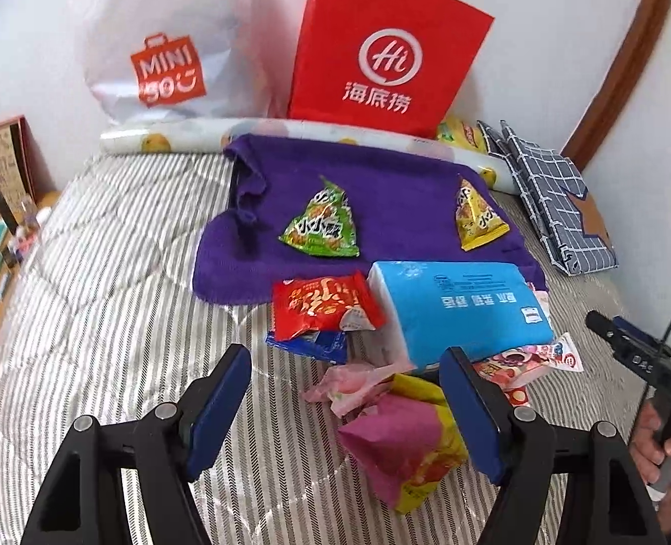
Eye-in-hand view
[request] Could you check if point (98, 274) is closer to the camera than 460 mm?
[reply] yes
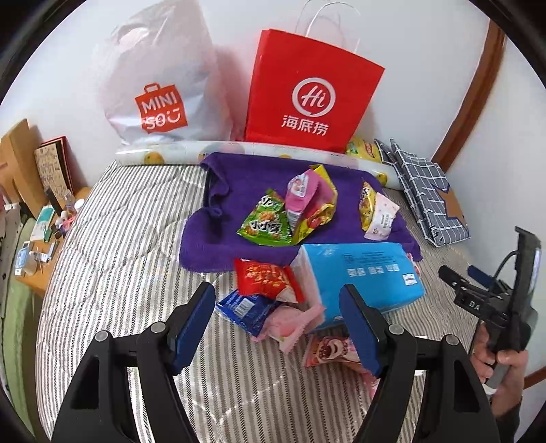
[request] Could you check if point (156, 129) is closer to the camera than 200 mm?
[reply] no
